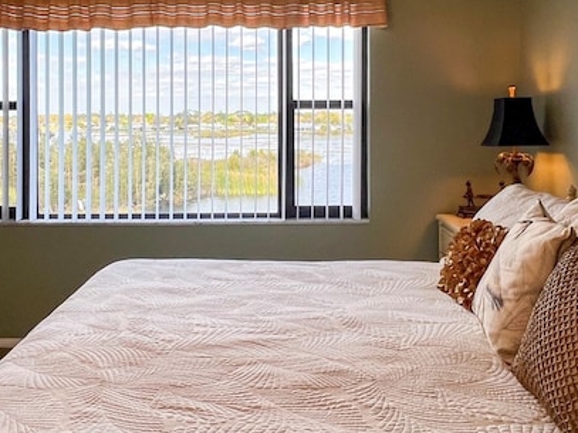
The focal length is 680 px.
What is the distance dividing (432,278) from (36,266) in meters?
2.36

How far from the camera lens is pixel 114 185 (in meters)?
3.85

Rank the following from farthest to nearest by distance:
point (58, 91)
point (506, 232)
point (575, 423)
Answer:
1. point (58, 91)
2. point (506, 232)
3. point (575, 423)

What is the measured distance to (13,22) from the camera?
364 cm

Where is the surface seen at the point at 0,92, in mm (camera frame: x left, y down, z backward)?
(1645, -704, -3770)

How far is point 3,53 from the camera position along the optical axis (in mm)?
3722

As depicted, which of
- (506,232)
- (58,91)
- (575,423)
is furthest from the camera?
(58,91)

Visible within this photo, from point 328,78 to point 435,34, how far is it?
0.64 metres

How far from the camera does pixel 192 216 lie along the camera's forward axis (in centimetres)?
391

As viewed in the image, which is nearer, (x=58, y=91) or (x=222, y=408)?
(x=222, y=408)

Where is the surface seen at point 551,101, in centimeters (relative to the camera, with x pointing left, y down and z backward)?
(-132, -58, -347)

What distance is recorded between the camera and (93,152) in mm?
3822

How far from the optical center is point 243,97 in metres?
3.82

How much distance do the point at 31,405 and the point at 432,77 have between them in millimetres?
3016

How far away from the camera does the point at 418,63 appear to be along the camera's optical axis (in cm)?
382

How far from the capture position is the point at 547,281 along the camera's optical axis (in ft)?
5.33

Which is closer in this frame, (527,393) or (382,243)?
(527,393)

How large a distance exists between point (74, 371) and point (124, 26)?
2.54 meters

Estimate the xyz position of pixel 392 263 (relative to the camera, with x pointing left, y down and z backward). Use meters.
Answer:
(-0.42, 0.19, -2.81)

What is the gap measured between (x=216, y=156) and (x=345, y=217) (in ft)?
2.72

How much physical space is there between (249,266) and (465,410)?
4.43 ft

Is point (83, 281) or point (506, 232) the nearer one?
point (506, 232)

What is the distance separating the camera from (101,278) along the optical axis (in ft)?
8.16
